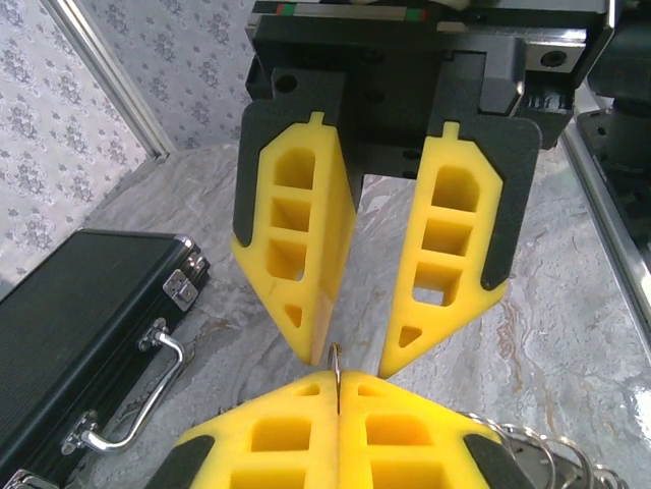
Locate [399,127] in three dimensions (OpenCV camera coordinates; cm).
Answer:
(2.2, -3.8, 12.9)

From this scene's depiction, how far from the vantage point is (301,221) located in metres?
0.114

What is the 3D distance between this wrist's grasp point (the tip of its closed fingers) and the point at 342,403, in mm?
20

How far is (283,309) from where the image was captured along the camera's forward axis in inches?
4.14

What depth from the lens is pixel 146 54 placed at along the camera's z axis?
72.6cm

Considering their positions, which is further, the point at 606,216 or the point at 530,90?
the point at 606,216

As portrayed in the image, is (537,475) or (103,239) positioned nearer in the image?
(537,475)

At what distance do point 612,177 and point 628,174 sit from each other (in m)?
0.012

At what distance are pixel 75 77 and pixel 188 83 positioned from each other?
191mm

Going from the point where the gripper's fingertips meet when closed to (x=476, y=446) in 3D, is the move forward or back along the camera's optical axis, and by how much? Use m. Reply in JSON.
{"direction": "back", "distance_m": 0.033}

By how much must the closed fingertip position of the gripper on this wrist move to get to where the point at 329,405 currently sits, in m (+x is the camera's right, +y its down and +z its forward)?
(-0.002, -0.005, -0.019)

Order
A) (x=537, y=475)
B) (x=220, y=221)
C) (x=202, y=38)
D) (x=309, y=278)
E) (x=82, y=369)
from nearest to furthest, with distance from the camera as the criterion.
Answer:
(x=309, y=278)
(x=537, y=475)
(x=82, y=369)
(x=220, y=221)
(x=202, y=38)

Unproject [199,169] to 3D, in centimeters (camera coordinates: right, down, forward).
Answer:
(-22.2, -12.8, 67.7)

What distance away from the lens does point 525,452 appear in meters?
0.234

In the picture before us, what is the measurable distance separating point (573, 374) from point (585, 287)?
0.076 m

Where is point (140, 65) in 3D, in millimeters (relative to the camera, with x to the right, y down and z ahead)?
(-357, -338, 745)

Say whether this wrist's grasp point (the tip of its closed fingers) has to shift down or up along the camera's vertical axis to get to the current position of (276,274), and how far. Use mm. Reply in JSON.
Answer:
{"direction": "up", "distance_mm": 27}

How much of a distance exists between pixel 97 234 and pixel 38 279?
0.255ft

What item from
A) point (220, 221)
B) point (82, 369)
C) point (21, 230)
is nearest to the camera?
point (82, 369)

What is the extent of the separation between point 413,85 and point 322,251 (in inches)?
2.08

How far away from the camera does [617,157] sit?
365 millimetres

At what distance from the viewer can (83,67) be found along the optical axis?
2.364 ft

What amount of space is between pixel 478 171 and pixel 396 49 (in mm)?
38

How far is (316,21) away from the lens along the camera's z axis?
107mm

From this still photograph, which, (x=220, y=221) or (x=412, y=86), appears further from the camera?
(x=220, y=221)

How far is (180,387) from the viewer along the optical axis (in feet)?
1.178

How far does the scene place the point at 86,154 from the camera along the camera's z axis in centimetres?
70.7
